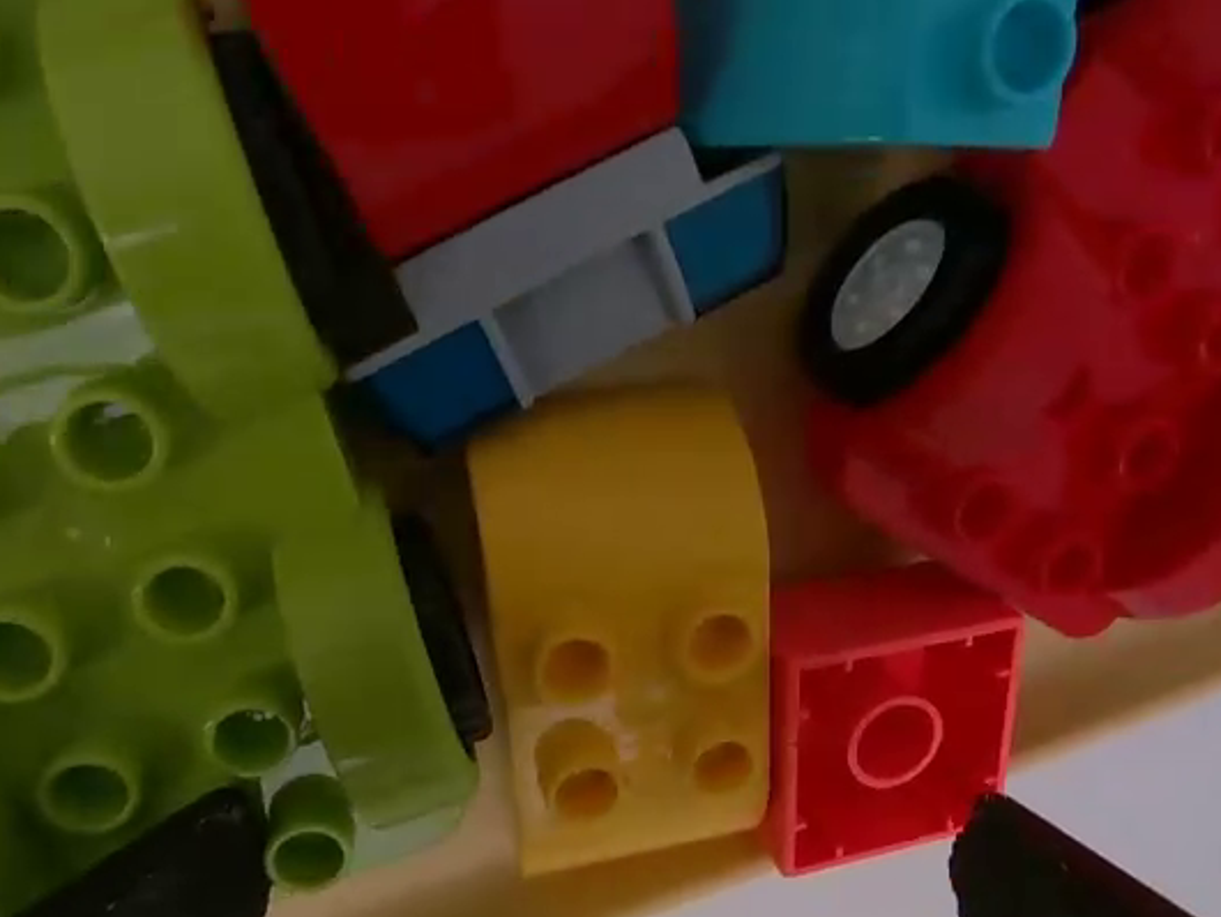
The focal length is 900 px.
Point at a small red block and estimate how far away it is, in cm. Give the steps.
Pixel: (895, 724)
Edges: (891, 852), (899, 573)
Size in pixels = sqrt((899 - 891)^2 + (852 - 573)^2) = 279 px
True size ≈ 3.7 cm
Depth = focal length * true size / size in pixels = 900 * 3.7 / 279 = 11.9 cm
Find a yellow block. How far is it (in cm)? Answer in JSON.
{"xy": [623, 625], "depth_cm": 10.1}
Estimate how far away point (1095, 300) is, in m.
0.094
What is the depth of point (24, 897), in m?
0.084
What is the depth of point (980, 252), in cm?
9.3
